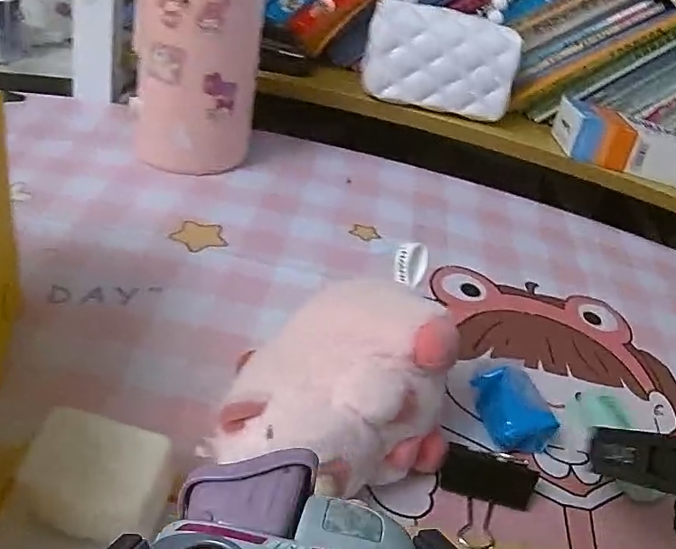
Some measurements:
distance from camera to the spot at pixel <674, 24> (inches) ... 21
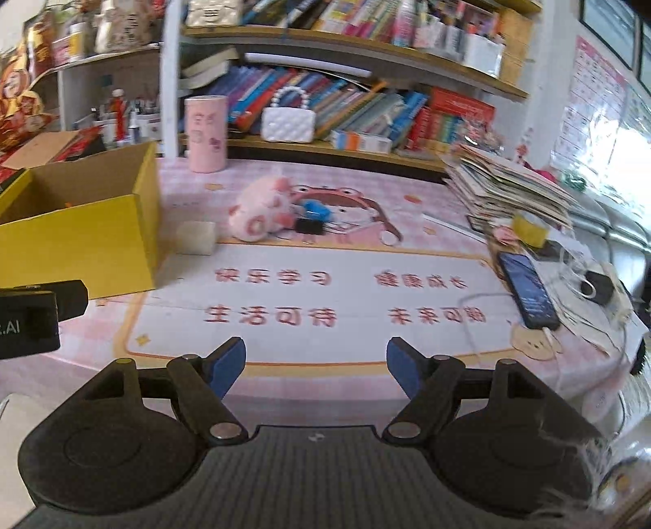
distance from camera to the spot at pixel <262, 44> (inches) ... 24
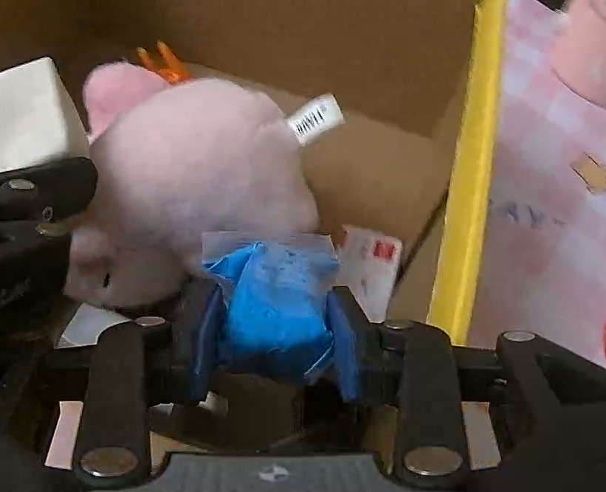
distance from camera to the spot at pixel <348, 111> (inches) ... 12
